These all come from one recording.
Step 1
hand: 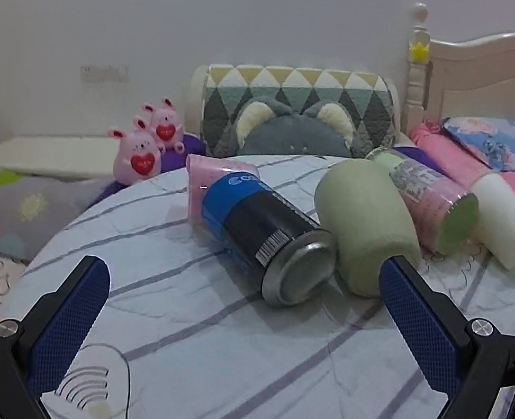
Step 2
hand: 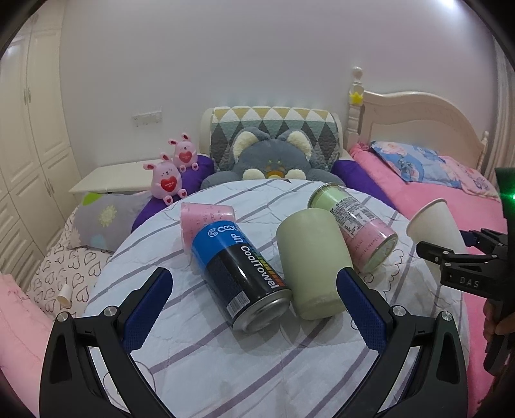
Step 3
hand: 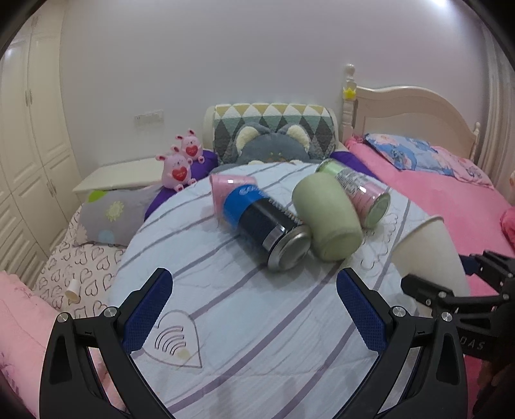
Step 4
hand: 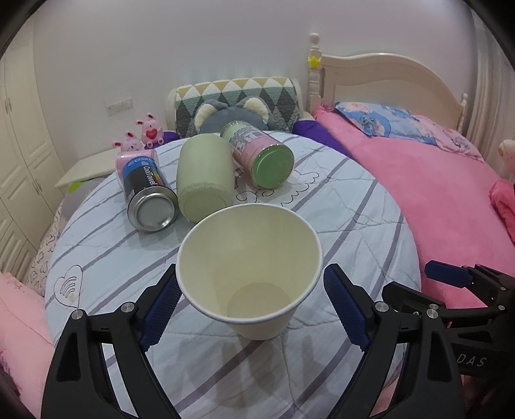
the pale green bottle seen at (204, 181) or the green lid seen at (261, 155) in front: The pale green bottle.
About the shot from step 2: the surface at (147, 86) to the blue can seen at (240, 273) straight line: 128.8 cm.
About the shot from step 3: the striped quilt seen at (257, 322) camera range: 17.1 cm.
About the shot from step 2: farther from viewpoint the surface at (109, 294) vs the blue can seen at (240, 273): The surface at (109, 294).
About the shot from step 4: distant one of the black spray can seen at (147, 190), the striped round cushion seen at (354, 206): The striped round cushion.
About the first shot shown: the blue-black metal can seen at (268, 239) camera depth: 21.1 cm.
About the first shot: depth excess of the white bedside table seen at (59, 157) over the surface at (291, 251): 92.0 cm.
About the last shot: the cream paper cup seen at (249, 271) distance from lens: 14.6 cm.
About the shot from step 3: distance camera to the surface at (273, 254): 19.6 cm.
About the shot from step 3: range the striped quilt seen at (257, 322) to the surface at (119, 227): 90.7 cm.
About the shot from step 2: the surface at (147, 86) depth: 92.2 cm.
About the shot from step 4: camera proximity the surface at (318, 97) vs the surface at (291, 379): The surface at (291, 379).
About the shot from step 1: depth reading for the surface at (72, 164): 107.1 cm.
